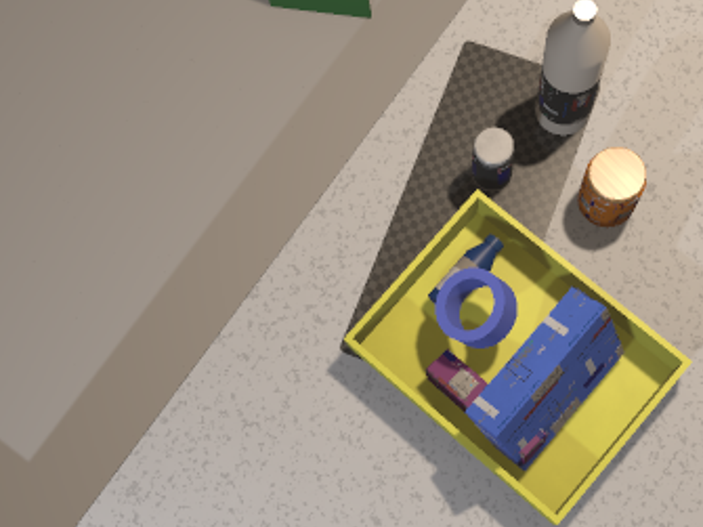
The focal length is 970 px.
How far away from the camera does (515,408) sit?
126.8 cm

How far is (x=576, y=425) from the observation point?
1.408 meters

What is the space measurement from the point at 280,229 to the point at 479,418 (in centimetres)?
120.1

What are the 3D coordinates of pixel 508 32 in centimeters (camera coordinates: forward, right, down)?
(158.8, 26.0, -37.7)

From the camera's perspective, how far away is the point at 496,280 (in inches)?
53.27

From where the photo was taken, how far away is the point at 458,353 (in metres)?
1.457

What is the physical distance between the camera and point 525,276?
4.840 ft

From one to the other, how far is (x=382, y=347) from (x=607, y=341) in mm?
339

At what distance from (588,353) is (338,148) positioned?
4.062 feet

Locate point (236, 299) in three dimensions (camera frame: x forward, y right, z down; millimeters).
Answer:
(2363, -275, 87)

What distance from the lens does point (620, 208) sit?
1.392 metres

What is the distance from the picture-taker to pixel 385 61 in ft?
8.130

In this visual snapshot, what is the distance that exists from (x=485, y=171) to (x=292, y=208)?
103.1cm

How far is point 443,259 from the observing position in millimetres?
1498
